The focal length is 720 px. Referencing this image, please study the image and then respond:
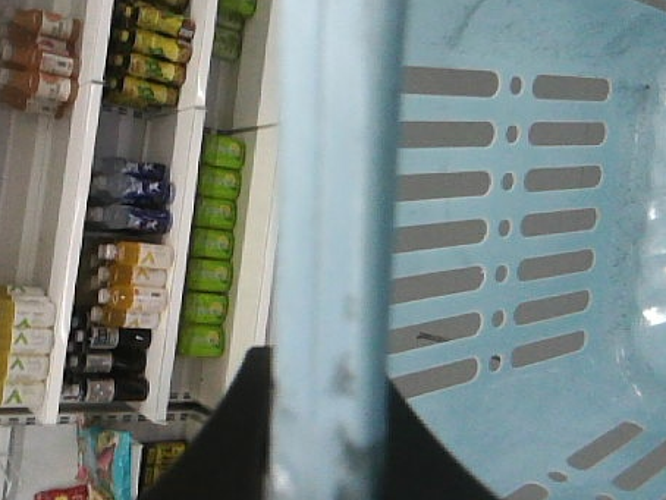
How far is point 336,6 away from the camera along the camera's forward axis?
72 mm

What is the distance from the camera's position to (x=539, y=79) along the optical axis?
26.6 centimetres

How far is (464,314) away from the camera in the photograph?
0.289 metres

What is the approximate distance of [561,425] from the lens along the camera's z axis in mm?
303

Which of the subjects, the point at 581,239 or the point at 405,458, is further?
the point at 581,239

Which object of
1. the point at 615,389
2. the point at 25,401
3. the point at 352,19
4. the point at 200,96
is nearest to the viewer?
the point at 352,19

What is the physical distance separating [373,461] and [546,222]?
9.00 inches

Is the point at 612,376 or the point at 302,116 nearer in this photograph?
the point at 302,116

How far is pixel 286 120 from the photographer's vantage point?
7.7cm

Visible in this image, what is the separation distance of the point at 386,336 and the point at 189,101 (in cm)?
194.6

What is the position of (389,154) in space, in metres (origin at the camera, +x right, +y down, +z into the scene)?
(0.006, -0.010, 0.076)

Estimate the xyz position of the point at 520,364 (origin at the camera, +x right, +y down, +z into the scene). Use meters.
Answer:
(0.077, 0.047, 0.308)

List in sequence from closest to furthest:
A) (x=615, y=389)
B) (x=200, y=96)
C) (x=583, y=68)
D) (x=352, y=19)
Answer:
(x=352, y=19), (x=583, y=68), (x=615, y=389), (x=200, y=96)

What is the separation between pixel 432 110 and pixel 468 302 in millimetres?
85

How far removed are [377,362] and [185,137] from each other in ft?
6.358

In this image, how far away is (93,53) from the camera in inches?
70.85

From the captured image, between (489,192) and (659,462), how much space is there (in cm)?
11.4

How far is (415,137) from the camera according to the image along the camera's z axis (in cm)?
24.2

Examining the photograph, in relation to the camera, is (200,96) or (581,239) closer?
(581,239)

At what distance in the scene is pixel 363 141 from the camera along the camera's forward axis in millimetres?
75

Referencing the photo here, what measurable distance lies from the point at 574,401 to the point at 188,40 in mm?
1825

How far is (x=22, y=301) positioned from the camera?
1748 mm

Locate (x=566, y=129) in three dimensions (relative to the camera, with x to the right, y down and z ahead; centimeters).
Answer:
(8.9, -4.6, 27.9)
